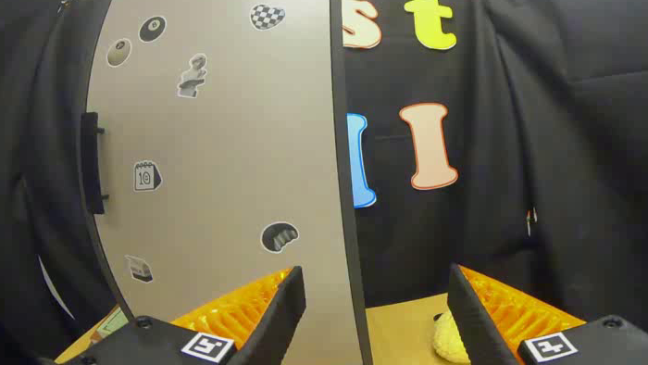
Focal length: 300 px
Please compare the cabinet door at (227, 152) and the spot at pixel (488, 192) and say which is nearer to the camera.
The cabinet door at (227, 152), I think.
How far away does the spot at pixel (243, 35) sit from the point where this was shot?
The spot at pixel (243, 35) sits about 12.9 in away.
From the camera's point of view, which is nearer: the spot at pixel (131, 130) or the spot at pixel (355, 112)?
Should be the spot at pixel (131, 130).
